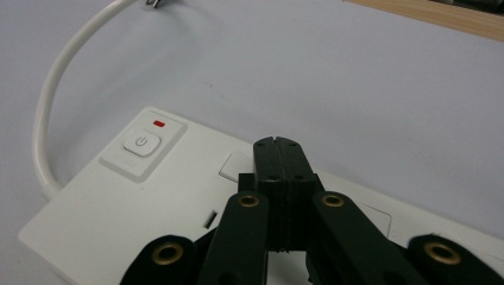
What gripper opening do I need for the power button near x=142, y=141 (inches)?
Approximately 0.5 in.

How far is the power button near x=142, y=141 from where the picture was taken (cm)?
Approximately 12.9 cm.

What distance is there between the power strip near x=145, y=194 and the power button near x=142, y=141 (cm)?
Approximately 2.9 cm.

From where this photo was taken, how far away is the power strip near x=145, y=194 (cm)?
Approximately 11.3 cm.

